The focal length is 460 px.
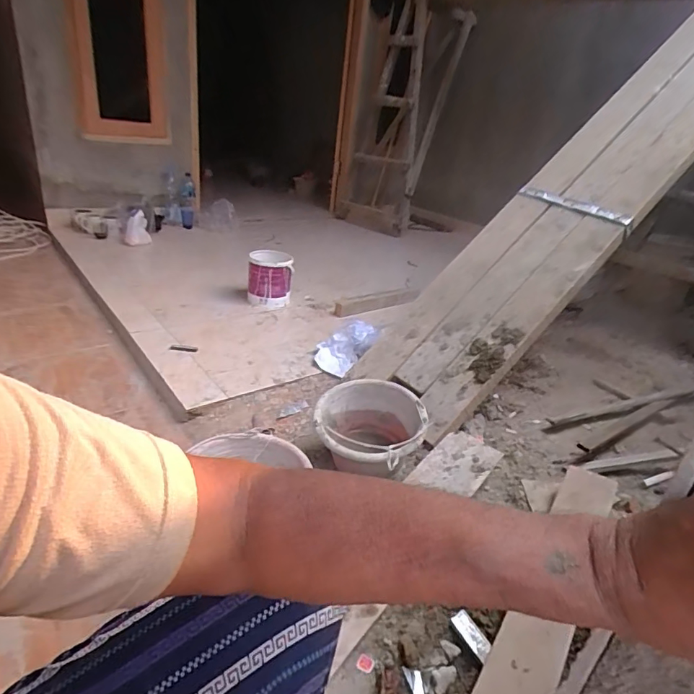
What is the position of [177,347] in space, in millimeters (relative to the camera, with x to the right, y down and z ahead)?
(-562, 1, 1521)

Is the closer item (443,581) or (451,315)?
(443,581)

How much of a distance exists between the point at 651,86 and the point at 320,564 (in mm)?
1806

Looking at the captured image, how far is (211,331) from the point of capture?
1.634m

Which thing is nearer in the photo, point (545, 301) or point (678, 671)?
point (678, 671)

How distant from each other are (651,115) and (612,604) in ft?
5.314

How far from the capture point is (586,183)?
1.345m

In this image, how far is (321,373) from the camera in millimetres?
1458

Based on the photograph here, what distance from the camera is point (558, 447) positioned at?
119.8cm

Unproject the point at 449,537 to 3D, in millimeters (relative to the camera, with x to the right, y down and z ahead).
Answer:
(63, 116, 280)

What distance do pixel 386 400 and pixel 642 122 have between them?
1.164 metres

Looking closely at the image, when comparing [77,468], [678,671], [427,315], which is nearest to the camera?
[77,468]

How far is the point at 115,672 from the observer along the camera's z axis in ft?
1.181

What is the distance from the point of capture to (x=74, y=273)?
218.5cm

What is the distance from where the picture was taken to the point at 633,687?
33.6 cm

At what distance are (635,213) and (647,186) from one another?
80mm

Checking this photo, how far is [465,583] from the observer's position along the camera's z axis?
274 mm

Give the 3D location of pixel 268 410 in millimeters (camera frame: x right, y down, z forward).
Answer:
(-218, 178, 1280)

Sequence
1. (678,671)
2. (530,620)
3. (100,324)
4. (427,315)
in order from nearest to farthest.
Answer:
(678,671) < (530,620) < (427,315) < (100,324)

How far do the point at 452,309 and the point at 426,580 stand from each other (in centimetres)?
107.3

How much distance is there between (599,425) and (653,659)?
3.463 feet

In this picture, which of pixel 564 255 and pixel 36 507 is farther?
pixel 564 255

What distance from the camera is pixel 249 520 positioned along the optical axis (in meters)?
0.311
